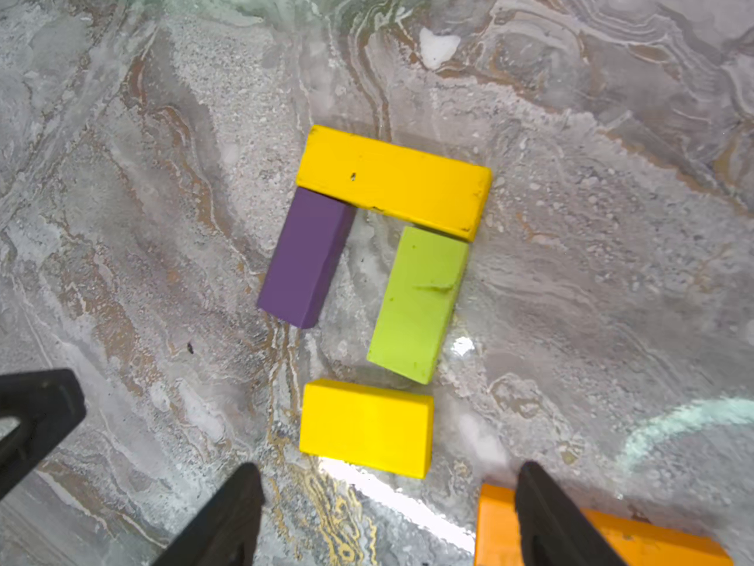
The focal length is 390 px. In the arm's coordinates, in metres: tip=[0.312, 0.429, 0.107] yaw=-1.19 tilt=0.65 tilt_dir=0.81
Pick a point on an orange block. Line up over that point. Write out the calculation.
Orange block: at (681, 564)
Where the gripper would land: (445, 404)
Offset right in the picture ≈ 0.086 m
Offset up in the picture ≈ -0.044 m
Picture right, in the arm's axes = (cos(yaw), sin(yaw)) = (cos(-1.19), sin(-1.19)) = (0.372, -0.928)
Picture up, in the arm's axes = (-sin(yaw), cos(yaw)) = (0.928, 0.372)
Move = offset right × picture right + offset up × picture up = 0.086 × (0.372, -0.928) + (-0.044) × (0.928, 0.372) = (-0.009, -0.096) m
Goal = tip + move = (0.312, 0.429) + (-0.009, -0.096) = (0.303, 0.333) m
Distance to move = √((-0.009)² + (-0.096)²) = 0.096 m
Lined up before the move (within 0.02 m)? 0.096 ≥ 0.02, so no
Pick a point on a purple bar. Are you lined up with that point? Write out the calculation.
Purple bar: at (320, 218)
Where the gripper would land: (445, 404)
Offset right in the picture ≈ -0.056 m
Offset up in the picture ≈ 0.081 m
Picture right, in the arm's axes = (cos(yaw), sin(yaw)) = (cos(-1.19), sin(-1.19)) = (0.372, -0.928)
Picture up, in the arm's axes = (-sin(yaw), cos(yaw)) = (0.928, 0.372)
Move = offset right × picture right + offset up × picture up = -0.056 × (0.372, -0.928) + 0.081 × (0.928, 0.372) = (0.054, 0.082) m
Goal = tip + move = (0.312, 0.429) + (0.054, 0.082) = (0.366, 0.511) m
Distance to move = √(0.054² + 0.082²) = 0.098 m
Lined up (within 0.02 m)? 0.098 ≥ 0.02, so no
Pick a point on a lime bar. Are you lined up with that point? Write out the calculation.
Lime bar: at (428, 267)
Where the gripper would land: (445, 404)
Offset right in the picture ≈ -0.004 m
Offset up in the picture ≈ 0.058 m
Picture right, in the arm's axes = (cos(yaw), sin(yaw)) = (cos(-1.19), sin(-1.19)) = (0.372, -0.928)
Picture up, in the arm's axes = (-sin(yaw), cos(yaw)) = (0.928, 0.372)
Move = offset right × picture right + offset up × picture up = -0.004 × (0.372, -0.928) + 0.058 × (0.928, 0.372) = (0.052, 0.025) m
Goal = tip + move = (0.312, 0.429) + (0.052, 0.025) = (0.364, 0.454) m
Distance to move = √(0.052² + 0.025²) = 0.058 m
Lined up (within 0.02 m)? 0.058 ≥ 0.02, so no
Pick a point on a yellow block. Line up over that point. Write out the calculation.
Yellow block: at (416, 187)
Where the gripper would land: (445, 404)
Offset right in the picture ≈ -0.009 m
Offset up in the picture ≈ 0.092 m
Picture right, in the arm's axes = (cos(yaw), sin(yaw)) = (cos(-1.19), sin(-1.19)) = (0.372, -0.928)
Picture up, in the arm's axes = (-sin(yaw), cos(yaw)) = (0.928, 0.372)
Move = offset right × picture right + offset up × picture up = -0.009 × (0.372, -0.928) + 0.092 × (0.928, 0.372) = (0.082, 0.043) m
Goal = tip + move = (0.312, 0.429) + (0.082, 0.043) = (0.394, 0.472) m
Distance to move = √(0.082² + 0.043²) = 0.093 m
Lined up before the move (within 0.02 m)? 0.093 ≥ 0.02, so no
